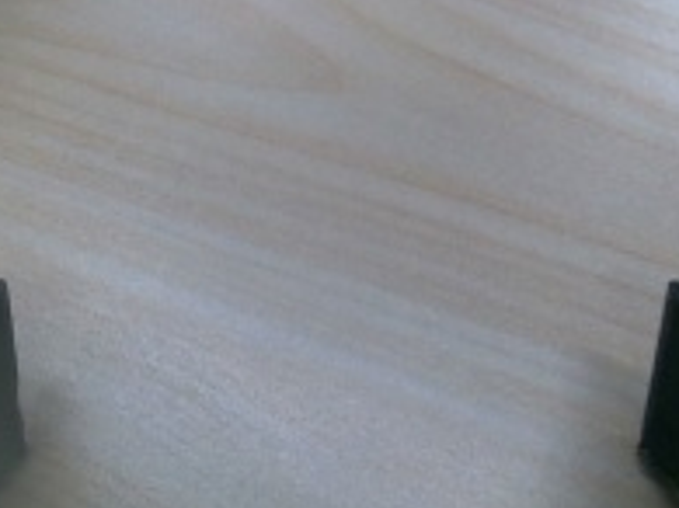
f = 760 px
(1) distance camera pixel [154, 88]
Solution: 5.1 inches
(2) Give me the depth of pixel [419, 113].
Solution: 5.1 inches
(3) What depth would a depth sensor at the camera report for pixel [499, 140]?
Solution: 5.1 inches
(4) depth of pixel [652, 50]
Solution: 5.5 inches
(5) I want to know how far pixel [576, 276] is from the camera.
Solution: 4.6 inches
